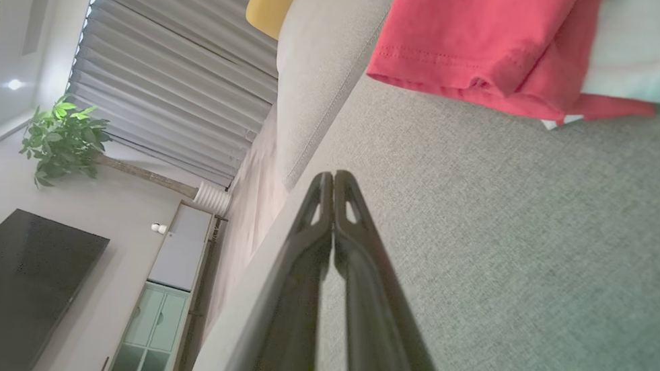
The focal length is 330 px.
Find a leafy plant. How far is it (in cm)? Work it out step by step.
Position in the image: (64, 134)
Endpoints: (48, 186), (77, 110)
Span in the image = √((77 − 48)² + (186 − 110)²) = 81 px
True span ≈ 76.4 cm
Depth = focal length × true span / span in the image = 330 × 76.4 / 81 = 311.3 cm
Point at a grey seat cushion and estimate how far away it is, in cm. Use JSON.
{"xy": [331, 70], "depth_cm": 67.5}
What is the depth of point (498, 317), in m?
0.14
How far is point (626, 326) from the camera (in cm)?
10.9
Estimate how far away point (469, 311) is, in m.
0.16
